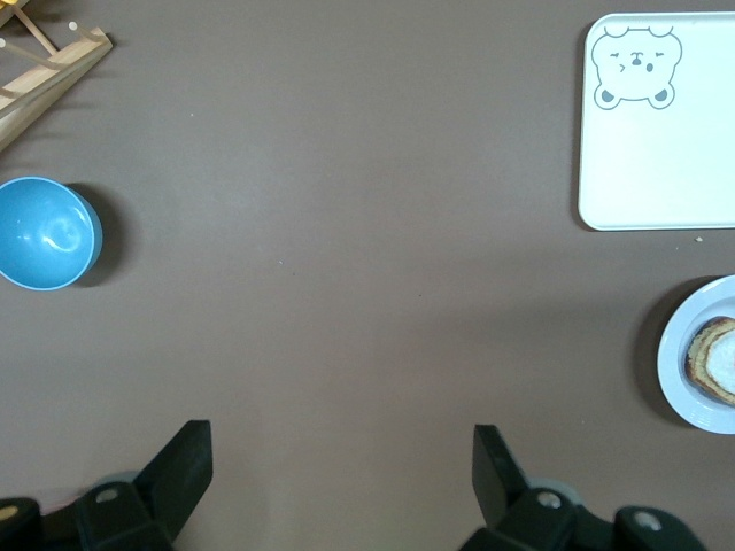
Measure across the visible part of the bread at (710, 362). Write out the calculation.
Physical size ~ 9.9 cm
Edge pixels: (710, 320), (710, 394)
Size in the image = 394 - 320 = 74 px
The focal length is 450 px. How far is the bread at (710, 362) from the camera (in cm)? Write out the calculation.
Depth = focal length * physical size / size in the image = 450 * 9.9 / 74 = 60.2 cm
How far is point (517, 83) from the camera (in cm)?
56.4
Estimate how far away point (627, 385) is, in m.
0.621
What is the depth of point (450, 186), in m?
0.579
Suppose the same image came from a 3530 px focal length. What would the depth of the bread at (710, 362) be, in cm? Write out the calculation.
Depth = focal length * physical size / size in the image = 3530 * 9.9 / 74 = 472.3 cm
